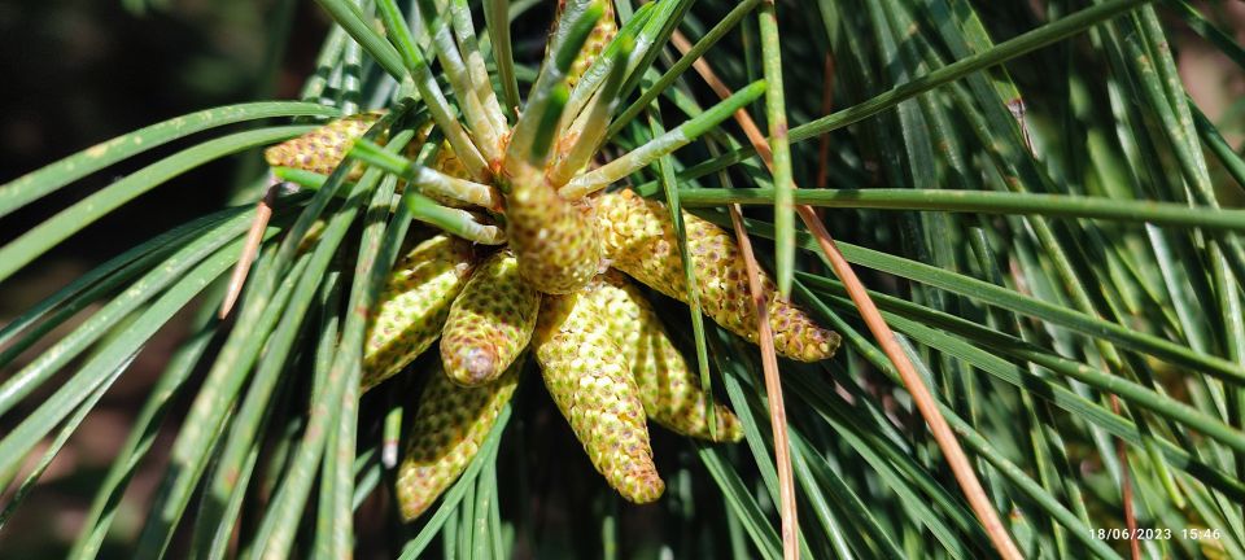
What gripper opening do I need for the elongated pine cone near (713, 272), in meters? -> about 0.008 m
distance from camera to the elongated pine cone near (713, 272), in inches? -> about 4.1 in
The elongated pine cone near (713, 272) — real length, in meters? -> about 0.029 m
